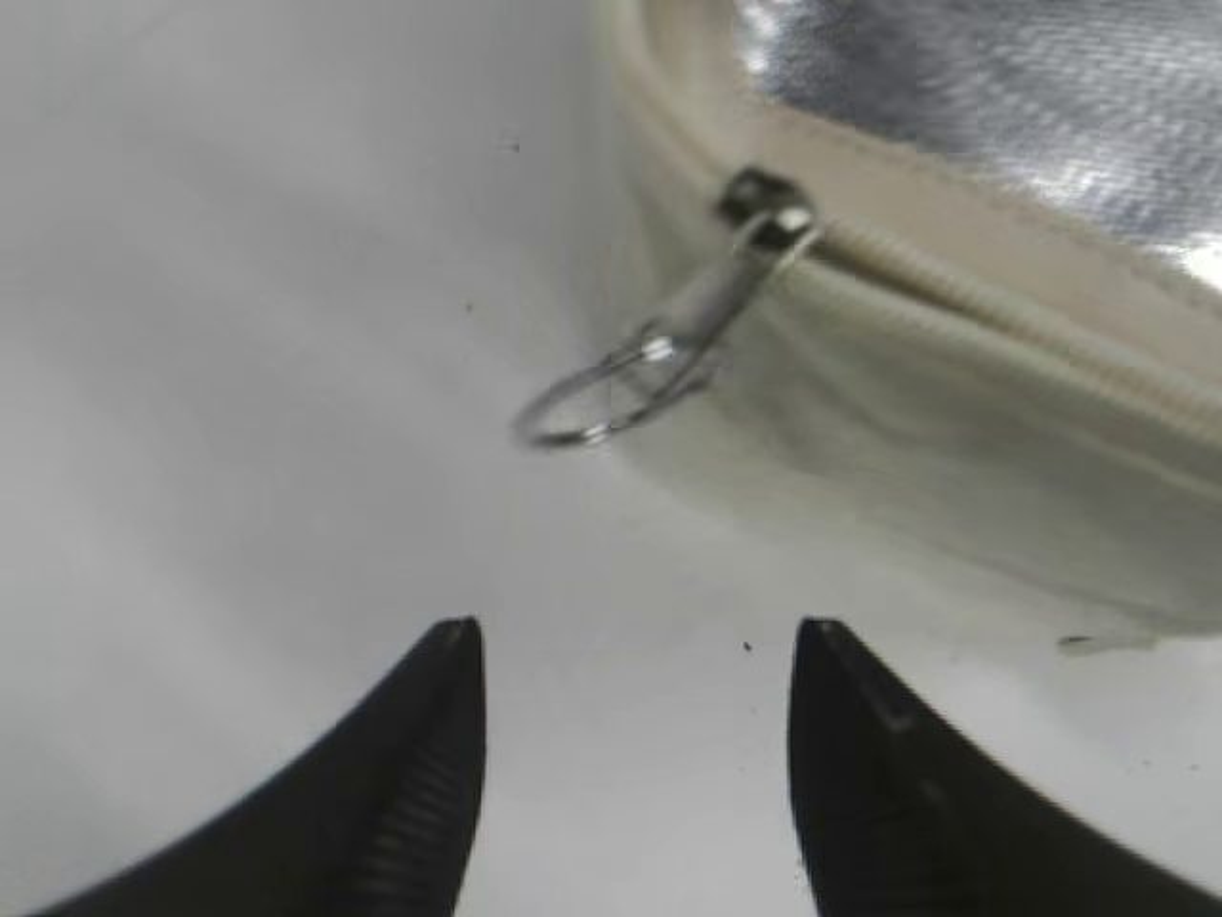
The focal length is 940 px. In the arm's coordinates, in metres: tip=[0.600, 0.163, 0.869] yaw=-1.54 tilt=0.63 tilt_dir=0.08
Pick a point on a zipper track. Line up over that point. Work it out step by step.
Zipper track: at (995, 316)
Spot straight below the gripper: (639, 693)
Gap right in the image: about 0.041 m
Gap up in the image: about 0.044 m
Image right, in the arm's axes = (cos(yaw), sin(yaw)) = (cos(-1.54), sin(-1.54)) = (0.031, -1.000)
Image up, in the arm's axes = (-sin(yaw), cos(yaw)) = (1.000, 0.031)
Move = gap right * image right + gap up * image up = 0.041 * (0.031, -1.000) + 0.044 * (1.000, 0.031) = (0.045, -0.040) m
New position = tip + move = (0.600, 0.163) + (0.045, -0.040) = (0.645, 0.123) m
Distance to move = sqrt(0.045^2 + (-0.040)^2) = 0.060 m
Lined up before moving (within 0.02 m)? 0.060 >= 0.02, so no
